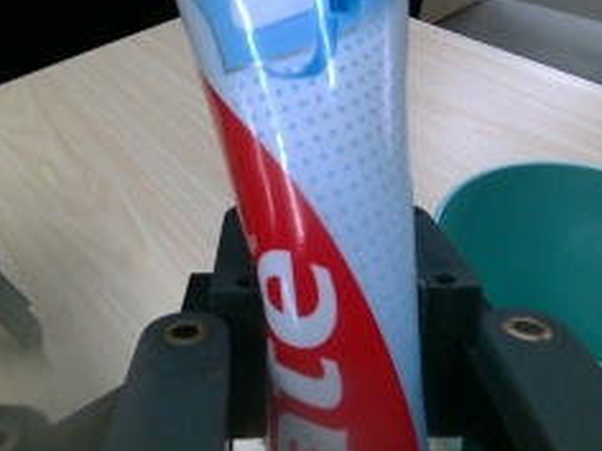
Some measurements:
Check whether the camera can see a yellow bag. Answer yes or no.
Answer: no
